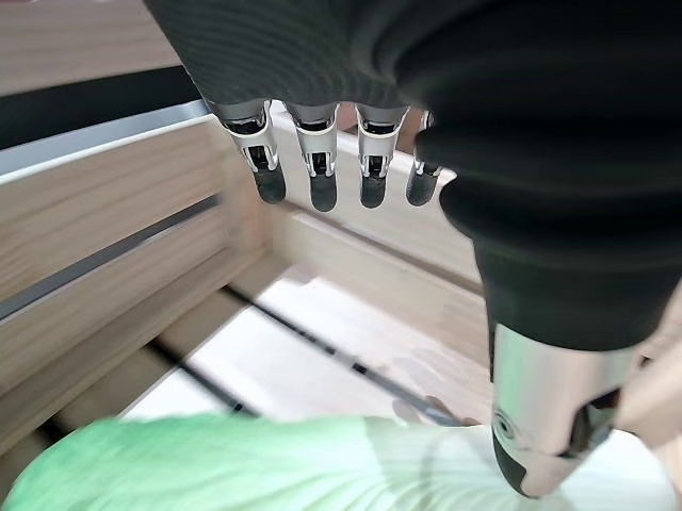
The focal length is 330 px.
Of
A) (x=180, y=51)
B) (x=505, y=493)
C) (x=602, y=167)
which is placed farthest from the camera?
(x=505, y=493)

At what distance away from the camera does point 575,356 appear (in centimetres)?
6.5

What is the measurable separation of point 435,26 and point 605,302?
0.052 meters

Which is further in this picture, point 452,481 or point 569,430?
point 452,481

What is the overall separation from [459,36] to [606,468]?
0.705 ft

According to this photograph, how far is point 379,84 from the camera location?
7.3cm

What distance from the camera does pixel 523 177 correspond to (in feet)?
0.170

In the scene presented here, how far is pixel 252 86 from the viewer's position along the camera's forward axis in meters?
0.079

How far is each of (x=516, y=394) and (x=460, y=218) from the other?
1.69 inches

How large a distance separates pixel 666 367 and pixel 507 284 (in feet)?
0.749

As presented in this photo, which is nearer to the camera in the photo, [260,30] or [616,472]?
[260,30]

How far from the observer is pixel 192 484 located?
16.8 centimetres

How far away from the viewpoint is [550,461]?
0.079 m

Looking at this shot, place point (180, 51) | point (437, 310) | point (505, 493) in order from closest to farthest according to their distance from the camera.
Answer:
point (180, 51), point (505, 493), point (437, 310)

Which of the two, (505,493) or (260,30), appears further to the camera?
(505,493)

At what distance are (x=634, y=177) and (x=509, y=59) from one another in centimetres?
2.3

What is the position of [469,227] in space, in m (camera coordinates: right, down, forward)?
(0.023, -0.010, 0.064)

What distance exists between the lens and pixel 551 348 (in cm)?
6.6

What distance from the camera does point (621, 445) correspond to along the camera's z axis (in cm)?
18.4

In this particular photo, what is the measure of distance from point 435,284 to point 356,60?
0.260 metres

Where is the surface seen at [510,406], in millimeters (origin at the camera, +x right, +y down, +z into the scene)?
(38, 30, 79)

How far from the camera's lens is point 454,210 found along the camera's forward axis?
0.067m

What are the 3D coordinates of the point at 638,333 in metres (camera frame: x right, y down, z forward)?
(0.053, 0.010, 0.061)
